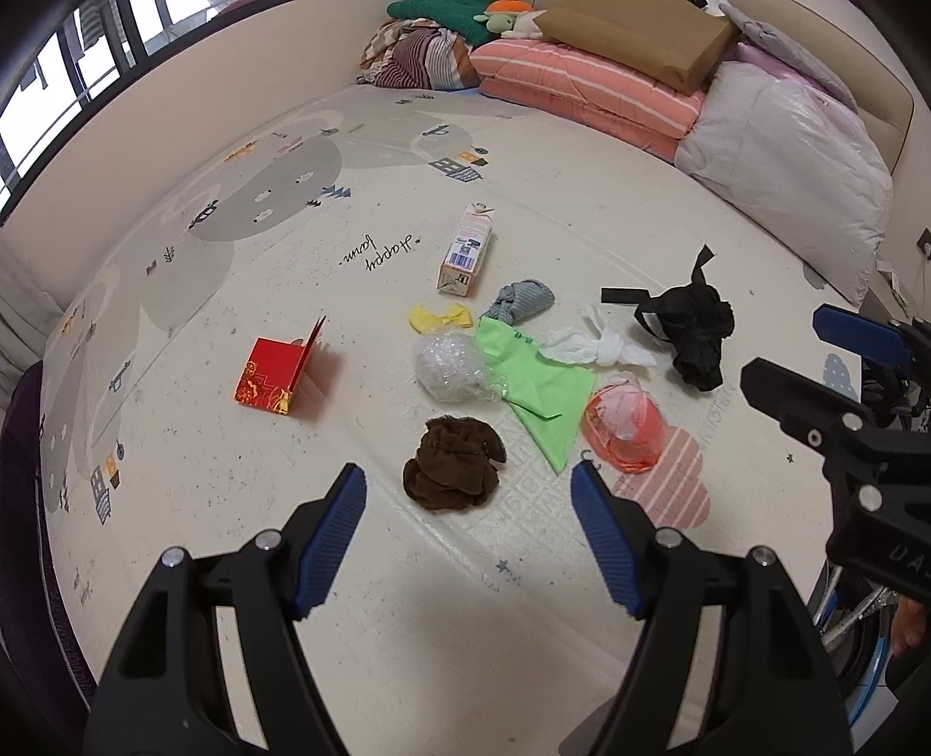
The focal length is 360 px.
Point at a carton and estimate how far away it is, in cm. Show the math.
Pixel: (465, 248)
Opposite edges: (450, 243), (484, 258)
Span in pixels = √((484 - 450)² + (258 - 243)²) = 37 px
True span ≈ 4.1 cm
Depth = focal length × true span / span in pixels = 360 × 4.1 / 37 = 39.9 cm
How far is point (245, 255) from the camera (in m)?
0.488
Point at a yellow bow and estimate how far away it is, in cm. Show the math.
Pixel: (440, 318)
Opposite edges: (408, 320), (471, 316)
Span in pixels = √((471 - 408)² + (320 - 316)²) = 63 px
True span ≈ 7.1 cm
Depth = focal length × true span / span in pixels = 360 × 7.1 / 63 = 40.6 cm
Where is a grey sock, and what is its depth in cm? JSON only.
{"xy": [520, 301], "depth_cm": 37.0}
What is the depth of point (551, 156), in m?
0.563
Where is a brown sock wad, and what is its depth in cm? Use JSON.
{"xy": [454, 465], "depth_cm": 26.4}
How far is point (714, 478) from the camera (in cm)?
29.8
